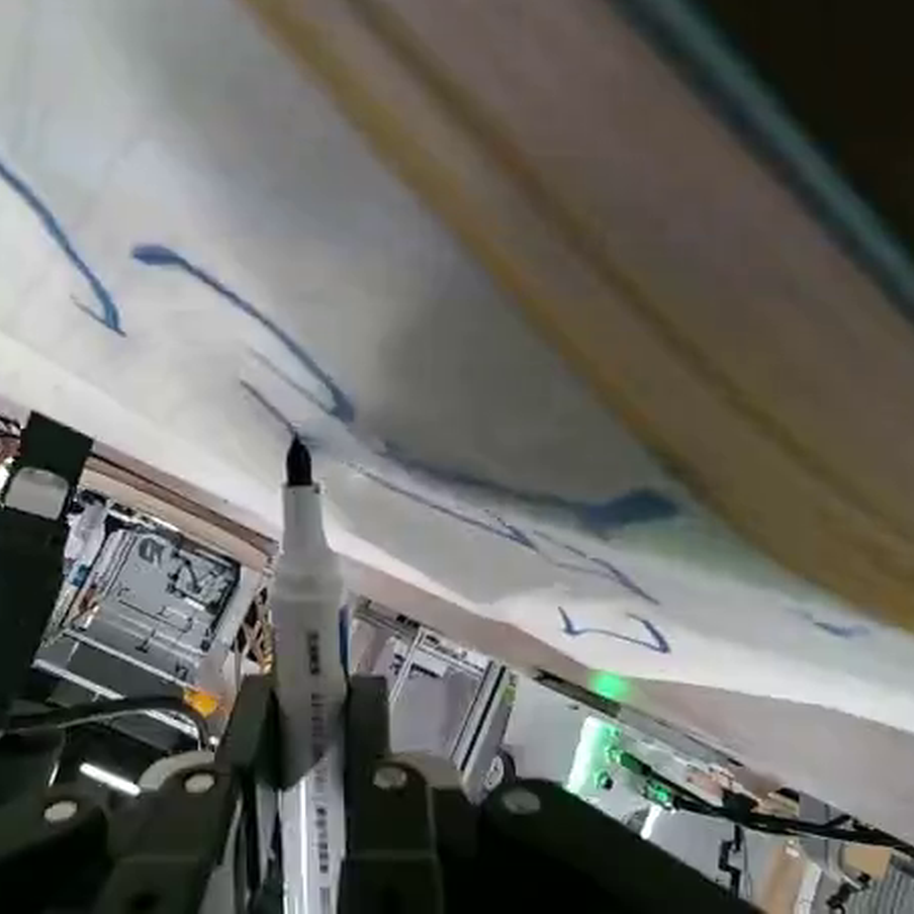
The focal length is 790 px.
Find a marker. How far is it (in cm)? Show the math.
Position in the image: (308, 581)
Opposite edges: (275, 678), (345, 675)
Apparent size = √((345 − 275)² + (678 − 675)²) = 70 px
Actual size ≈ 1.2 cm
Distance from the camera = focal length × actual size / apparent size = 790 × 1.2 / 70 = 13.5 cm
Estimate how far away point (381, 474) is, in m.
0.122
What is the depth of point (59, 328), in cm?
11.8
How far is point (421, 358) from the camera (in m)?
0.072
